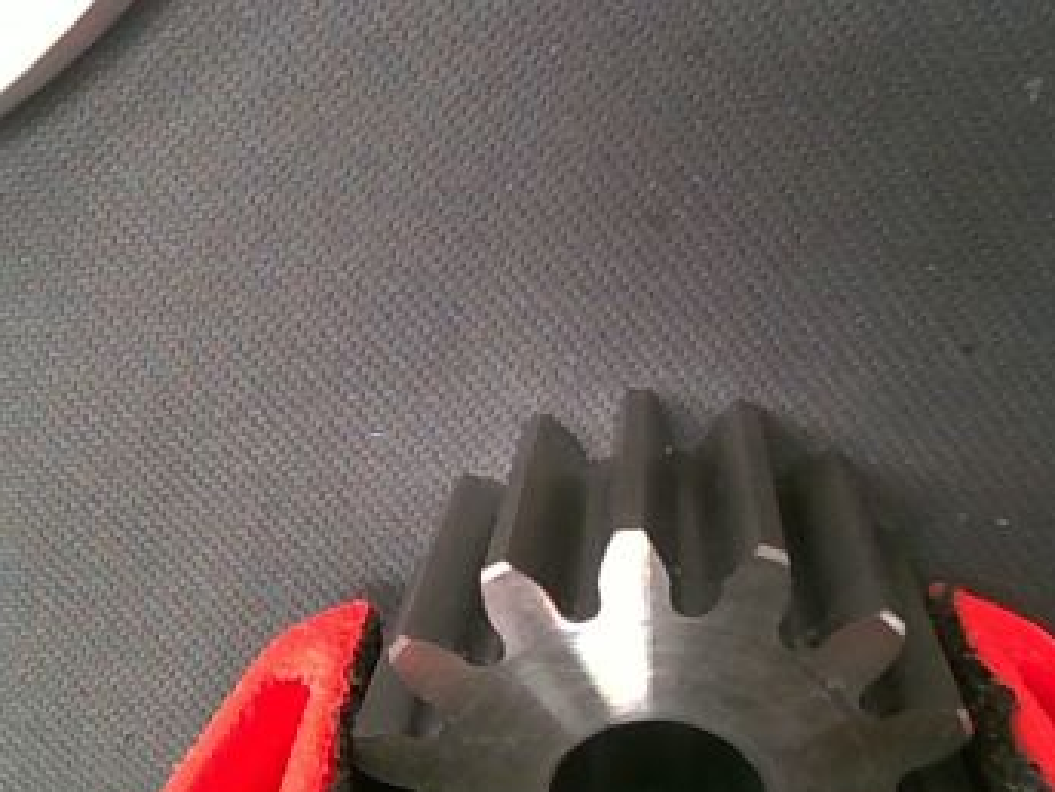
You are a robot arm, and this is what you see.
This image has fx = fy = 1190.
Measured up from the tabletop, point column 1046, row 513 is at 0.000 m.
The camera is 0.089 m above the tabletop.
